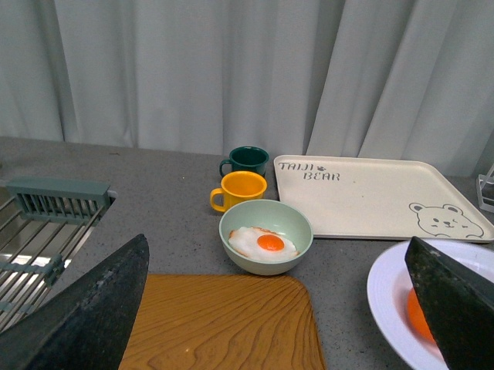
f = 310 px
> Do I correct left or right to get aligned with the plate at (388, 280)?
right
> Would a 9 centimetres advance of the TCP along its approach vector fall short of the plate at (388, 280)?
yes
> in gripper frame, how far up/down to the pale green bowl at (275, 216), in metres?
down by 0.216
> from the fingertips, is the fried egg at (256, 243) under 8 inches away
no
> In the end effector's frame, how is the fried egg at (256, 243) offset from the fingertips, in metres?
right by 0.005, then down by 0.228, then forward by 0.274
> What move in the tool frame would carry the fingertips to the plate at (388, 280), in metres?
right by 0.178, then down by 0.240, then forward by 0.210
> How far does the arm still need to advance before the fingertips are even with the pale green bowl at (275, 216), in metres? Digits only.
0.326
